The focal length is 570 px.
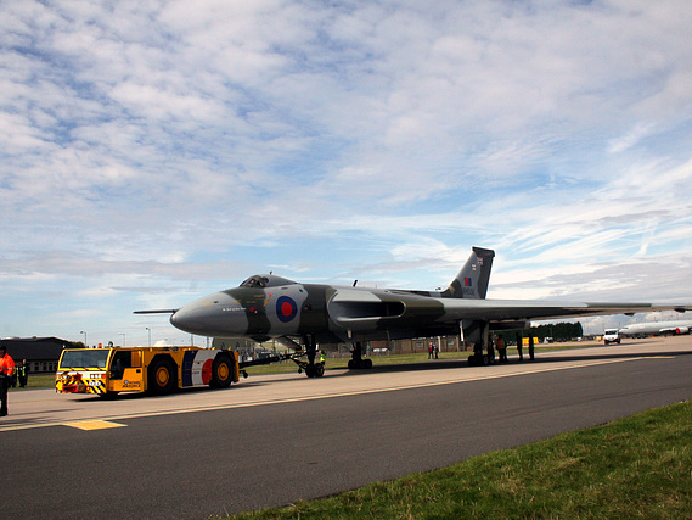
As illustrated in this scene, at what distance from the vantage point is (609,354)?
1182 inches

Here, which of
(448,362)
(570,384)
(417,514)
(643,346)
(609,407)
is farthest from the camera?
(643,346)

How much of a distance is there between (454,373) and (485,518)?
54.0 feet

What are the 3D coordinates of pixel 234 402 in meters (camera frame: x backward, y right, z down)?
(-12.67, -2.50, 3.19)

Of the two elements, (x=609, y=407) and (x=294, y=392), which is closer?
(x=609, y=407)

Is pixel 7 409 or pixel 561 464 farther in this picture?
pixel 7 409

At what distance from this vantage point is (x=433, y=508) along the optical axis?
4218mm

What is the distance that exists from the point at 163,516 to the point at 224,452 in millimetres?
2395

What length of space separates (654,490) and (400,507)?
6.42ft

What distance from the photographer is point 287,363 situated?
158ft

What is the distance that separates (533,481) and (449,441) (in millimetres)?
2252

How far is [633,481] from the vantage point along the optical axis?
4592 millimetres

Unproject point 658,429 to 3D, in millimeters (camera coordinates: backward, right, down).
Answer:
(-6772, 3747, 2031)

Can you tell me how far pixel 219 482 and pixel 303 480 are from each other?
0.79 m

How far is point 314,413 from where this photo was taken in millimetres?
10080

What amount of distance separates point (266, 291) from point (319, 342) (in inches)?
159

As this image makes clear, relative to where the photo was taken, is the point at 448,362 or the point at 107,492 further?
the point at 448,362

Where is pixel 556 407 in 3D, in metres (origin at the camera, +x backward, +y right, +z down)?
(-9.60, 3.57, 2.51)

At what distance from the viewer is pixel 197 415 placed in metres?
10.3

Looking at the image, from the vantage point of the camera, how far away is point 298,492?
4.95 m

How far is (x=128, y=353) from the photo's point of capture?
15515 millimetres

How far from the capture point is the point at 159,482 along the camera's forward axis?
5.38m

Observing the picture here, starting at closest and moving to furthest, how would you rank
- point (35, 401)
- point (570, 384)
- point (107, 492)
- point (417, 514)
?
1. point (417, 514)
2. point (107, 492)
3. point (570, 384)
4. point (35, 401)
